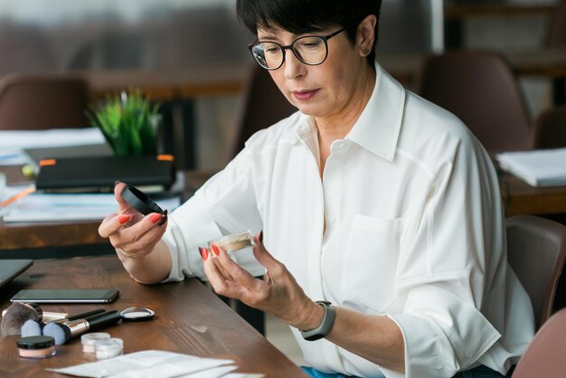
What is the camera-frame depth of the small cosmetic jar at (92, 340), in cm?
175.9
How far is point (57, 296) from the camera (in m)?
1.987
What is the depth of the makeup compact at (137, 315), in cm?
189.2
